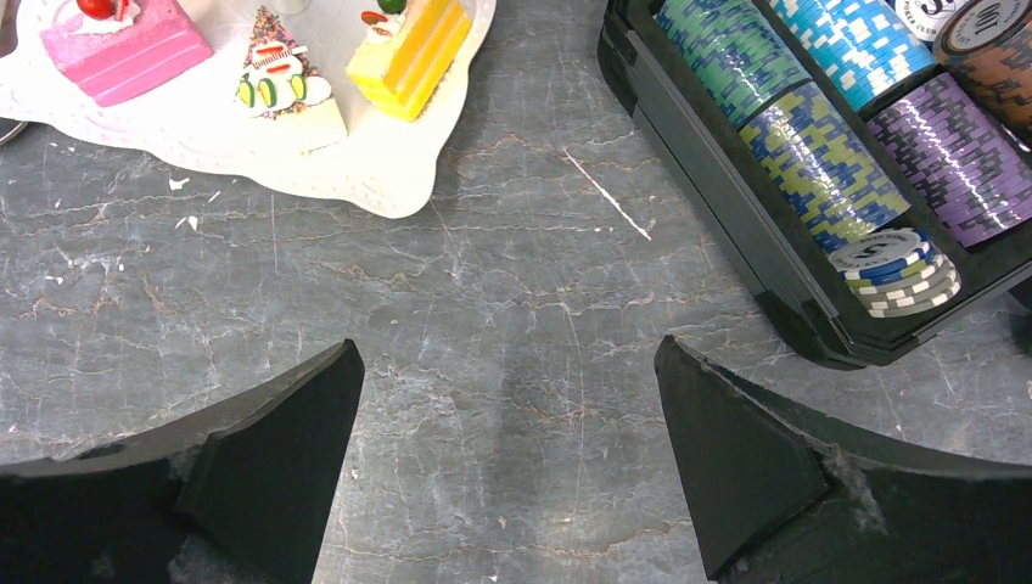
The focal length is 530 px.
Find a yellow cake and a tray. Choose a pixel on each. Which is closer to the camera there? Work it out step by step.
Yellow cake: at (403, 57), depth ≈ 25.5 cm
Tray: at (173, 124), depth ≈ 28.1 cm
Depths: 25.5 < 28.1
Closer to the camera: yellow cake
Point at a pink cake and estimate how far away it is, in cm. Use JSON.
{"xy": [119, 61], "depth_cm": 26.8}
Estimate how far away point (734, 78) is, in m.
0.23
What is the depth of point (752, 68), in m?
0.22
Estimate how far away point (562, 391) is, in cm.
25.7
